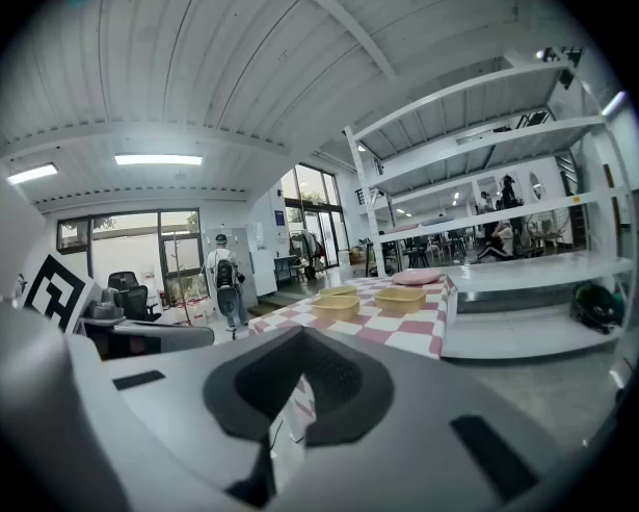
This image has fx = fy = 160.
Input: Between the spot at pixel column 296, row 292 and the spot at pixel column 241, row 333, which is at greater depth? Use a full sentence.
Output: As for the spot at pixel column 296, row 292 and the spot at pixel column 241, row 333, the farther away is the spot at pixel column 296, row 292.
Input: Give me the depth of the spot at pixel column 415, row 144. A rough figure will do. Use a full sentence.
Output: The spot at pixel column 415, row 144 is at a depth of 1.2 meters.
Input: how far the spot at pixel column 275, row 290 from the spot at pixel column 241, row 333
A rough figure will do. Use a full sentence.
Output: The distance separating the spot at pixel column 275, row 290 and the spot at pixel column 241, row 333 is roughly 1.5 meters.
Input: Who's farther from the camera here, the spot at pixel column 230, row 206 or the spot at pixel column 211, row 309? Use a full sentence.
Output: Ranking the spot at pixel column 230, row 206 and the spot at pixel column 211, row 309 by depth, the farther comes out as the spot at pixel column 230, row 206.
